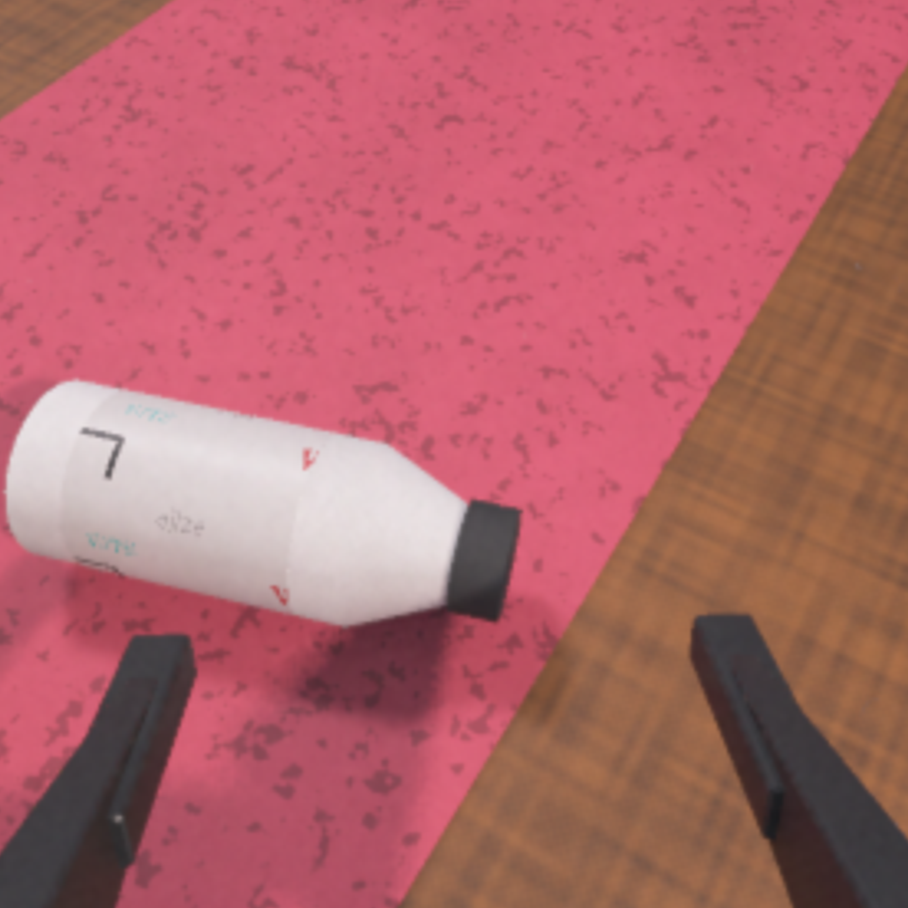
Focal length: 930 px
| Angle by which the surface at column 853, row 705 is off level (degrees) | 0 |
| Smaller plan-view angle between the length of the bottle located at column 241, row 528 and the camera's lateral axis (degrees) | 14 |
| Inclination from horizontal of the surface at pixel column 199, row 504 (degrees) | 31 |
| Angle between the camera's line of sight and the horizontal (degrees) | 56 |
